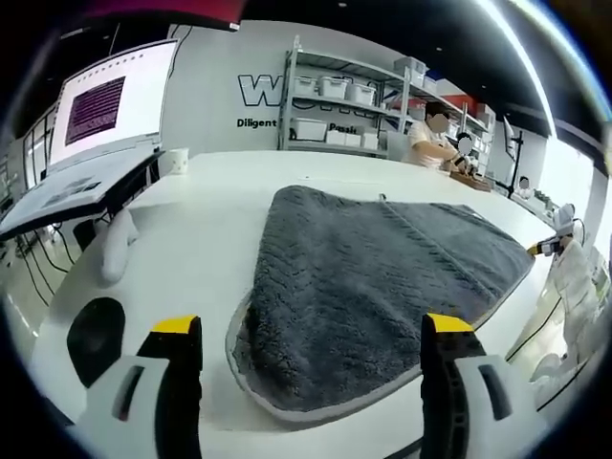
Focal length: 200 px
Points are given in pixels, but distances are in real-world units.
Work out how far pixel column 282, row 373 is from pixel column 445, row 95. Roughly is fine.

~197 inches

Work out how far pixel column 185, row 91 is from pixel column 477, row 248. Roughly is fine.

~120 inches

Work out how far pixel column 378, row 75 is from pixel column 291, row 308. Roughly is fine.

~121 inches

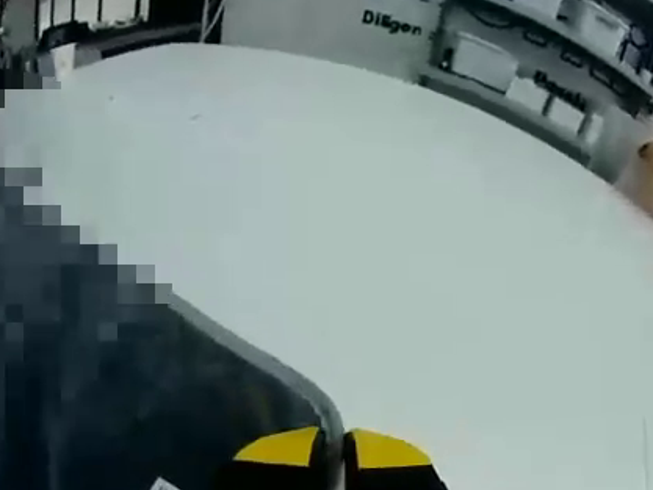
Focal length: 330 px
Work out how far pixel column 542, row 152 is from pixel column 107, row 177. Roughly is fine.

~28 inches

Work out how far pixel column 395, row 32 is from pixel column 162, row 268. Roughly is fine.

~99 inches

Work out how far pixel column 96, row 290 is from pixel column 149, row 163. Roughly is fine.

~6 inches

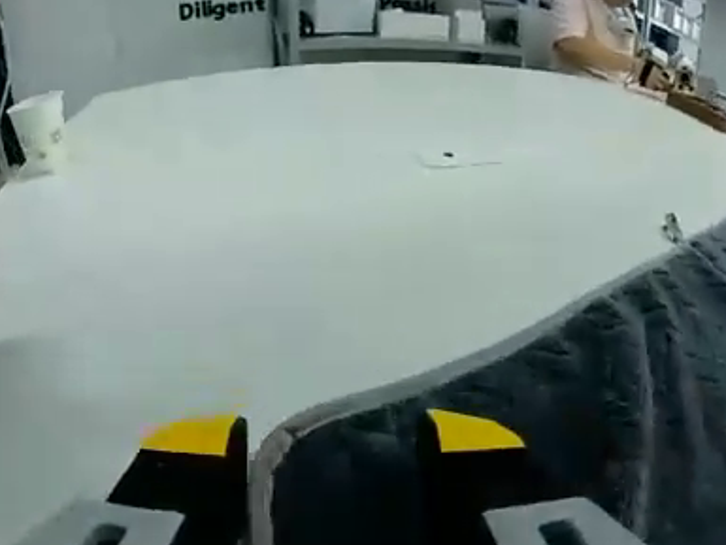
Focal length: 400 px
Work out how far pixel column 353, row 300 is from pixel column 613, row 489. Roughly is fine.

~6 inches

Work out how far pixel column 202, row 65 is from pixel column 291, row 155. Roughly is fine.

~88 inches

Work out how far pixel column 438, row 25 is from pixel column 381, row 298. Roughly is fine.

~97 inches

